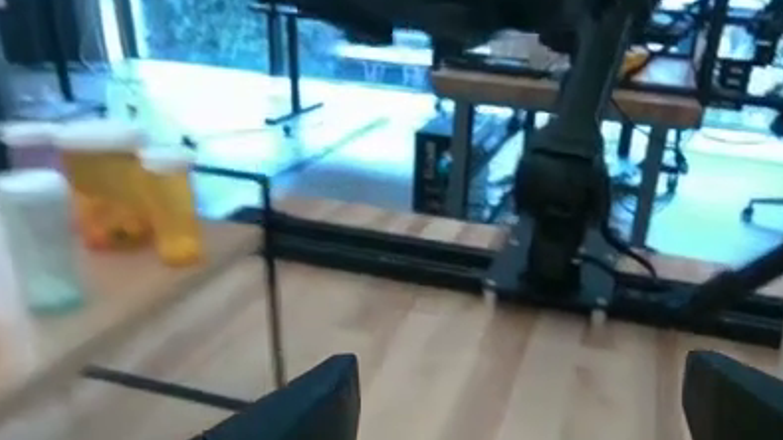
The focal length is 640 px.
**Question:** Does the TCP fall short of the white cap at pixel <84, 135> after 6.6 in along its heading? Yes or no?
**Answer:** Yes.

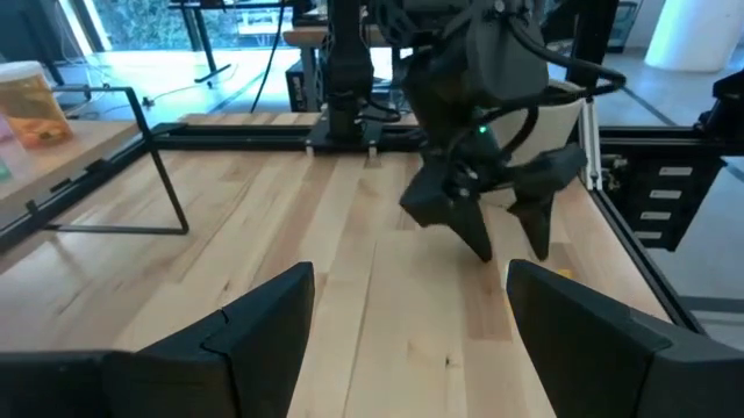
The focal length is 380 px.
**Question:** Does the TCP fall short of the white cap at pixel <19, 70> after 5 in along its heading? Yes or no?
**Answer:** Yes.

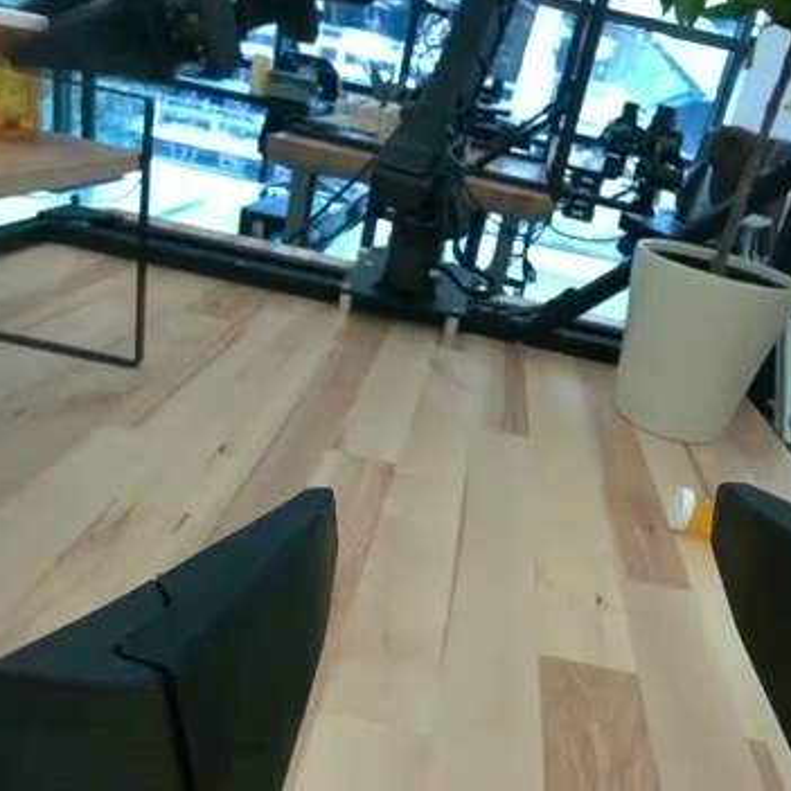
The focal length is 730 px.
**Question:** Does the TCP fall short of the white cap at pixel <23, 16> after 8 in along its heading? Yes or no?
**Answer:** Yes.

